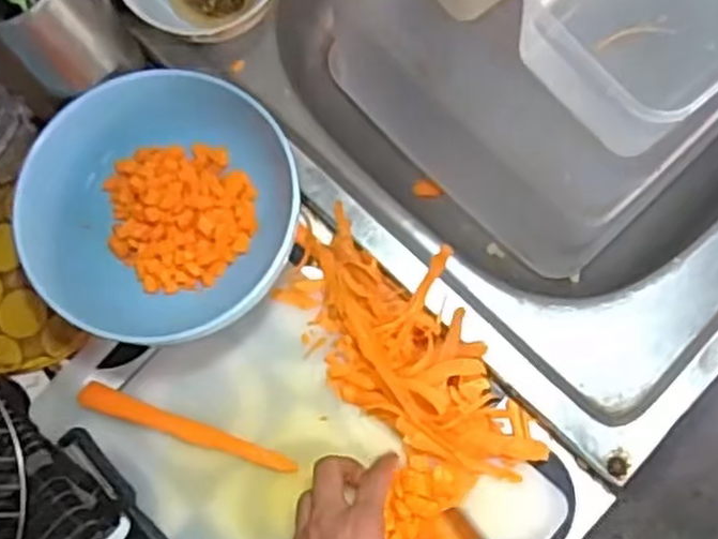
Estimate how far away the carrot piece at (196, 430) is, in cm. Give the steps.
Opposite edges: (80, 390), (295, 471)
Real span ≈ 15.6 cm
Span in the image = √((295 - 80)² + (471 - 390)²) = 230 px
Focal length ≈ 800 px
Depth = focal length × real span / span in the image = 800 × 15.6 / 230 = 54.3 cm
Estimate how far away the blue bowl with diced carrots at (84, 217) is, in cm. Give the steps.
Opposite edges: (12, 202), (301, 202)
Real span ≈ 18.8 cm
Span in the image = 301 - 12 = 289 px
Depth = focal length × real span / span in the image = 800 × 18.8 / 289 = 52.0 cm
